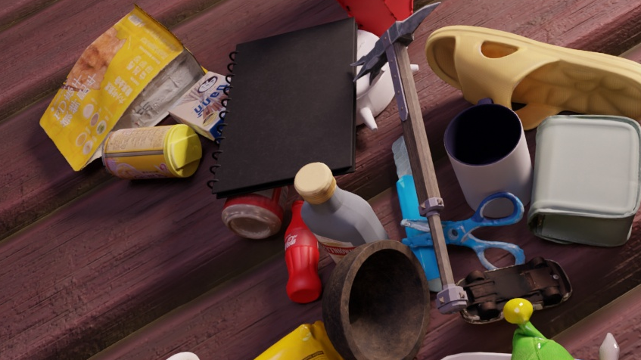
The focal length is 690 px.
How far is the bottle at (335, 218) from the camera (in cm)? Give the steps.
Opposite edges: (302, 166), (361, 245)
Physical size parallel to the image plane ≈ 9.7 cm
Apparent size = √((361 − 302)² + (245 − 166)²) = 99 px
Depth = focal length × physical size ÷ apparent size = 690 × 9.7 ÷ 99 = 67.6 cm
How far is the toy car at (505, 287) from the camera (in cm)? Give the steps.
Opposite edges: (459, 312), (571, 287)
Physical size parallel to the image plane ≈ 11.0 cm
Apparent size = √((571 − 459)² + (312 − 287)²) = 115 px
Depth = focal length × physical size ÷ apparent size = 690 × 11.0 ÷ 115 = 66.0 cm
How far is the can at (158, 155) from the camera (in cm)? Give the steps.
Opposite edges: (102, 154), (202, 150)
Physical size parallel to the image plane ≈ 12.8 cm
Apparent size = √((202 − 102)² + (154 − 150)²) = 100 px
Depth = focal length × physical size ÷ apparent size = 690 × 12.8 ÷ 100 = 88.3 cm
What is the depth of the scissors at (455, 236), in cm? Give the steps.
Opposite edges: (404, 240), (523, 212)
Physical size parallel to the image plane ≈ 12.4 cm
Apparent size = √((523 − 404)² + (240 − 212)²) = 122 px
Depth = focal length × physical size ÷ apparent size = 690 × 12.4 ÷ 122 = 70.1 cm
